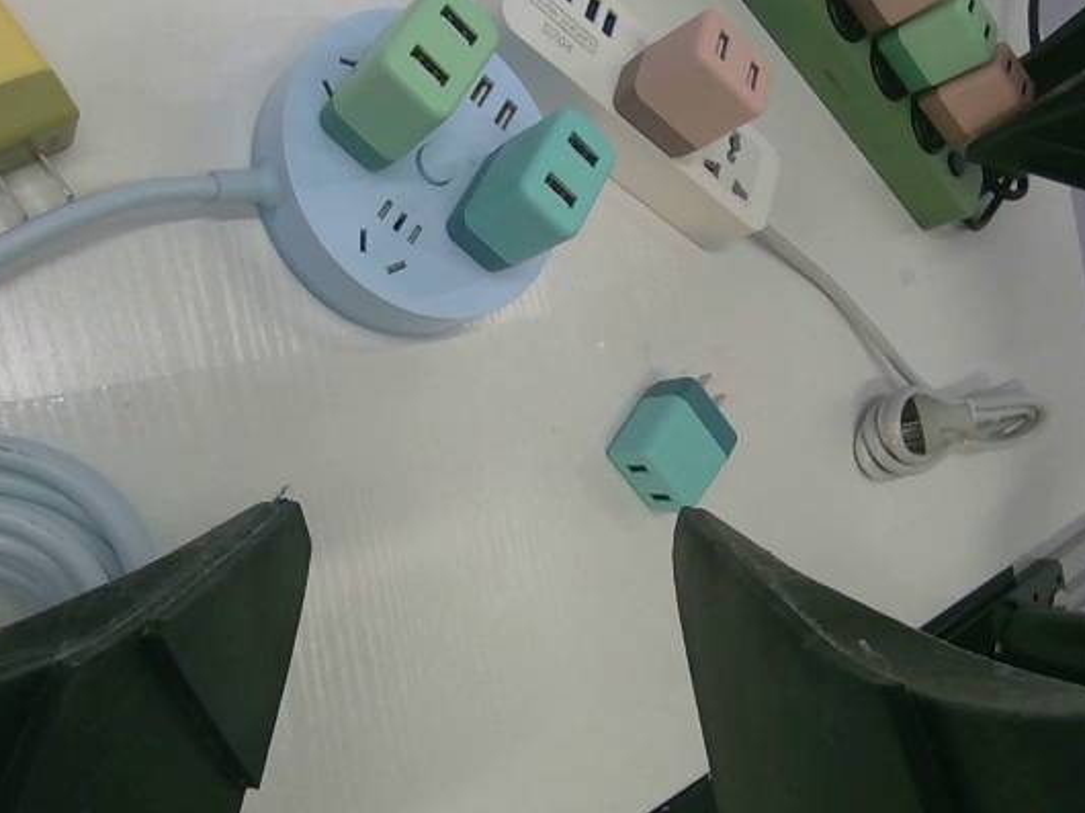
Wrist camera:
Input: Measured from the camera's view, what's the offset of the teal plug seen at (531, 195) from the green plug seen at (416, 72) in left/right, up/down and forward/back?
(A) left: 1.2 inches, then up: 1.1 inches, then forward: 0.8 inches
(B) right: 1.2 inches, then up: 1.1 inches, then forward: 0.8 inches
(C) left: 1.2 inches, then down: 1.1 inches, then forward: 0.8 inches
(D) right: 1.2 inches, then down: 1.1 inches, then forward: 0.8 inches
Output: (D)
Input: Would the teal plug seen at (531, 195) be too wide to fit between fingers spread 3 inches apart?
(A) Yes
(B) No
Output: (B)
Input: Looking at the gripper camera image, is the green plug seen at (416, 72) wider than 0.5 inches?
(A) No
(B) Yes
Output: (B)
